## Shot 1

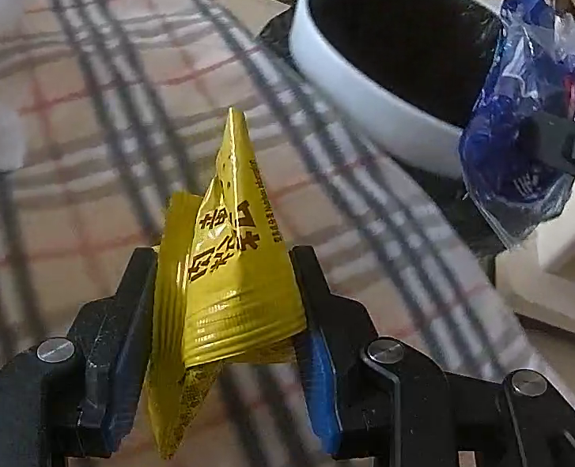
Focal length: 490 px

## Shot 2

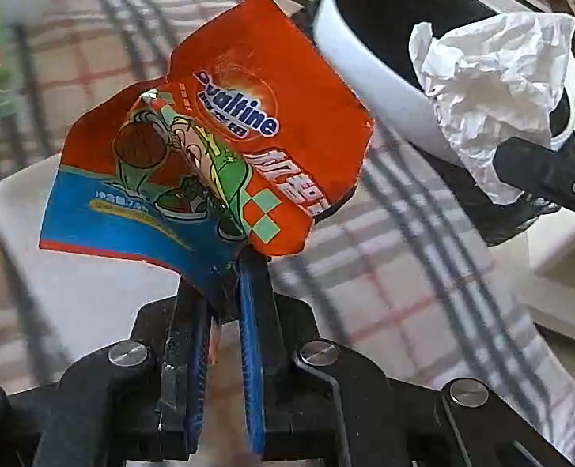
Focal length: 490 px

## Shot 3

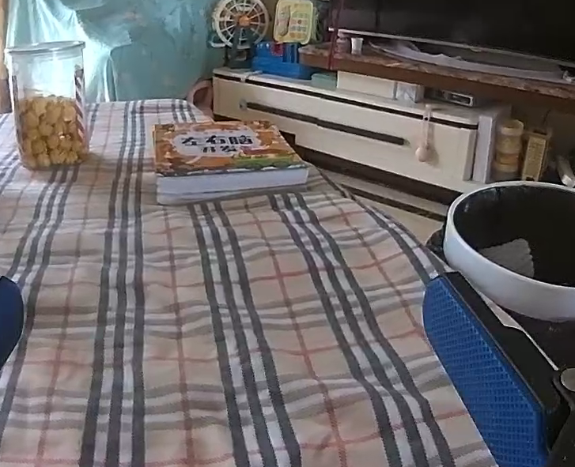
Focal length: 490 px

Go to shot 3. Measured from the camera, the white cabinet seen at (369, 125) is 163.5 centimeters away.
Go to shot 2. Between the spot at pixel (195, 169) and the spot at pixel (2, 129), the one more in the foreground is the spot at pixel (195, 169).
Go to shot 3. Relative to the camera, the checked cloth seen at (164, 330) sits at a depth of 30.8 centimeters.
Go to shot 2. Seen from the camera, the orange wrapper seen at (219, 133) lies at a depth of 10.5 centimeters.
